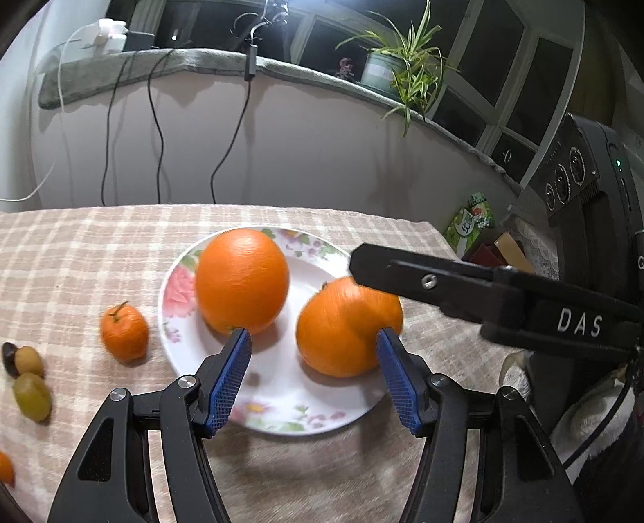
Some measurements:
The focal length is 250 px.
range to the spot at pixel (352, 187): 23 inches.
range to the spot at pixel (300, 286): 9 inches.
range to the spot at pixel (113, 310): 5 inches.
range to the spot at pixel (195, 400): 3 inches.
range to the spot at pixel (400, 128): 19 inches.
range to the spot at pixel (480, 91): 47 inches.
